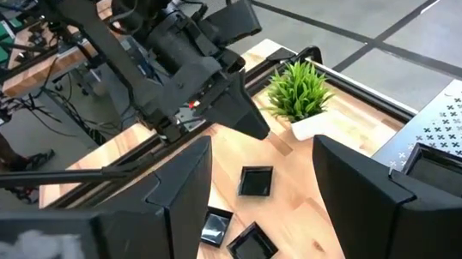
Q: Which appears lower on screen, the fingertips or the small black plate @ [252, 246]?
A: The small black plate @ [252, 246] is lower in the frame.
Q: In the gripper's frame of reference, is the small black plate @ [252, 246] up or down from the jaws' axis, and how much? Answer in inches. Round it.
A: The up/down move of the end effector in its own frame that lines it up with the small black plate @ [252, 246] is 12 in down.
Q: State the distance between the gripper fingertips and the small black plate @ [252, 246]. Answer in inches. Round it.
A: Approximately 16 in.
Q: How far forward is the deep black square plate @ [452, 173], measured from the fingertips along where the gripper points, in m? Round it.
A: Roughly 0.14 m ahead of the tips.
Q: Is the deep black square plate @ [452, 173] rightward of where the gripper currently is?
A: Yes.
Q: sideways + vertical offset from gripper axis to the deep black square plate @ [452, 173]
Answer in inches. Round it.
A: Go 8 in to the right and 4 in down.
